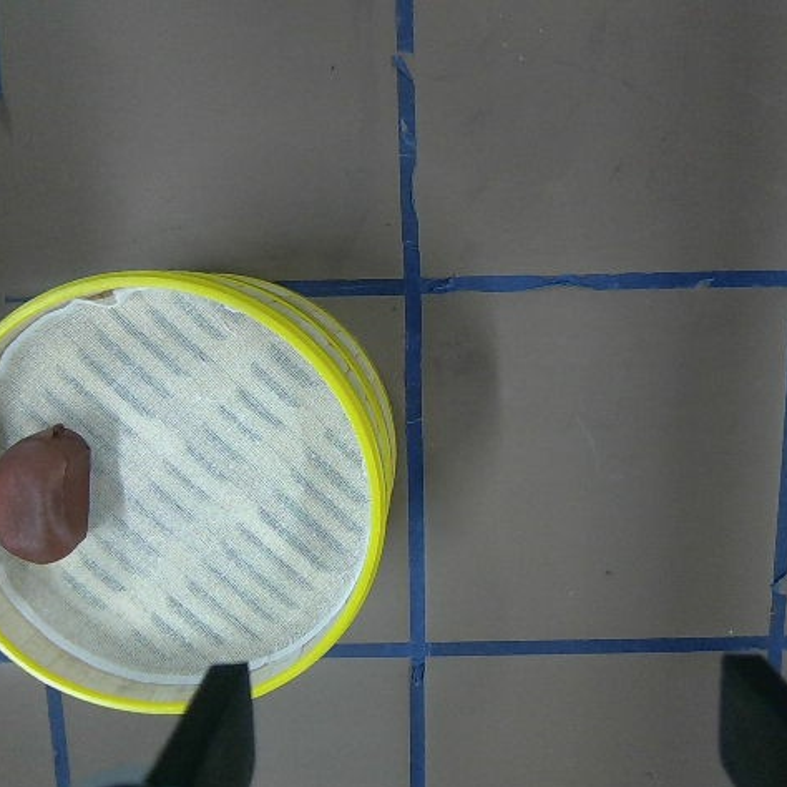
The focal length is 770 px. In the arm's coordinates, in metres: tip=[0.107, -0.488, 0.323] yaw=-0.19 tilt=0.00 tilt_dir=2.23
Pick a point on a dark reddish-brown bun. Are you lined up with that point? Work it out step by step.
Dark reddish-brown bun: at (39, 493)
Spot straight below the gripper: (445, 434)
Error right in the image ≈ -0.199 m
Error up in the image ≈ -0.006 m
Image right, in the arm's axes = (cos(yaw), sin(yaw)) = (cos(-0.19), sin(-0.19)) = (0.982, -0.189)
Image up, in the arm's axes = (-sin(yaw), cos(yaw)) = (0.189, 0.982)
Move = error right × image right + error up × image up = -0.199 × (0.982, -0.189) + (-0.006) × (0.189, 0.982) = (-0.197, 0.032) m
New position = tip + move = (0.107, -0.488) + (-0.197, 0.032) = (-0.090, -0.456) m
Length of the move = √((-0.197)² + 0.032²) = 0.200 m
Lined up (within 0.02 m)? 0.200 ≥ 0.02, so no
